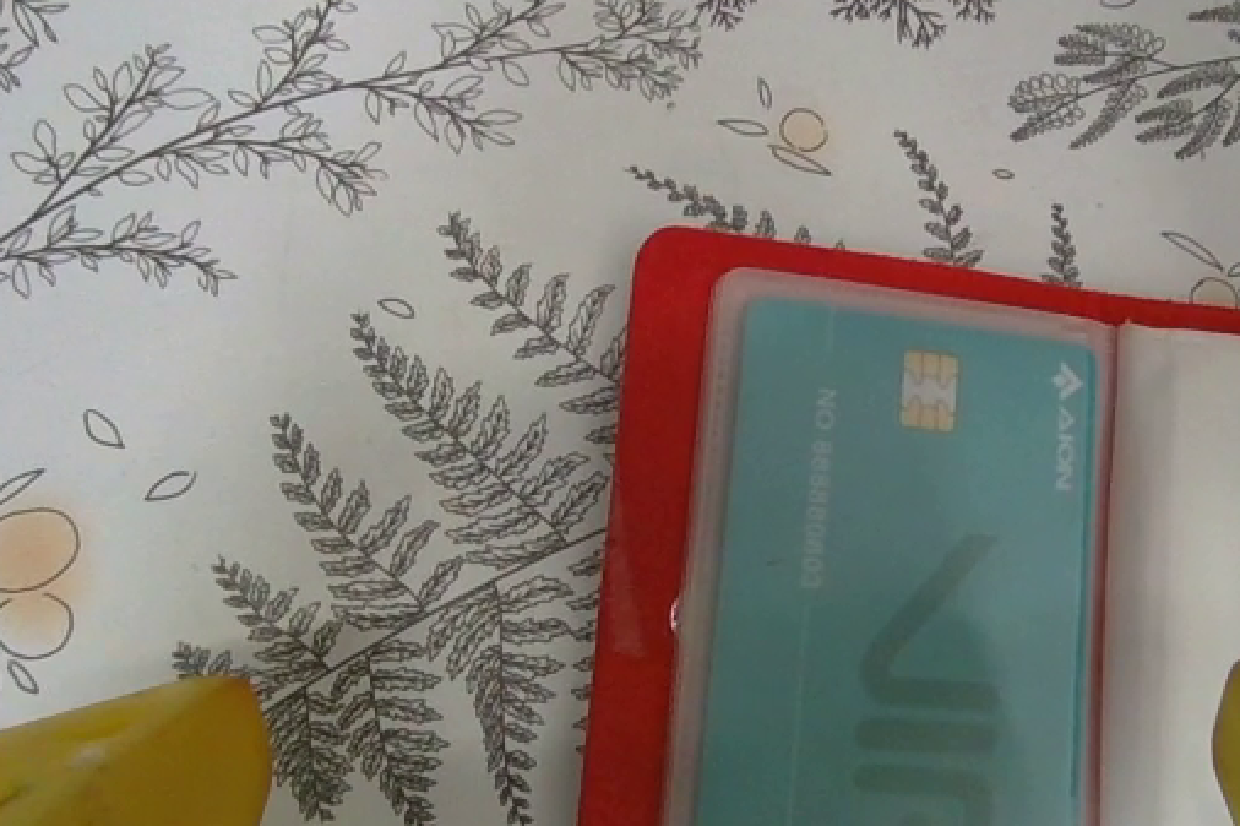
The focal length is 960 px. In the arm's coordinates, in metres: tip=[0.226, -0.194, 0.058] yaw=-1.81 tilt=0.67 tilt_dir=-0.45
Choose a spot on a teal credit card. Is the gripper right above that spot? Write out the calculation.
Teal credit card: at (895, 743)
Spot straight below the gripper: (696, 677)
Error right in the picture ≈ 0.026 m
Error up in the picture ≈ -0.009 m
Picture right, in the arm's axes = (cos(yaw), sin(yaw)) = (cos(-1.81), sin(-1.81)) = (-0.237, -0.972)
Picture up, in the arm's axes = (-sin(yaw), cos(yaw)) = (0.972, -0.237)
Move = error right · picture right + error up · picture up = 0.026 · (-0.237, -0.972) + (-0.009) · (0.972, -0.237) = (-0.015, -0.023) m
Goal = tip + move = (0.226, -0.194) + (-0.015, -0.023) = (0.211, -0.217) m
Length of the move = √((-0.015)² + (-0.023)²) = 0.027 m
Lined up (within 0.02 m)? 0.027 ≥ 0.02, so no
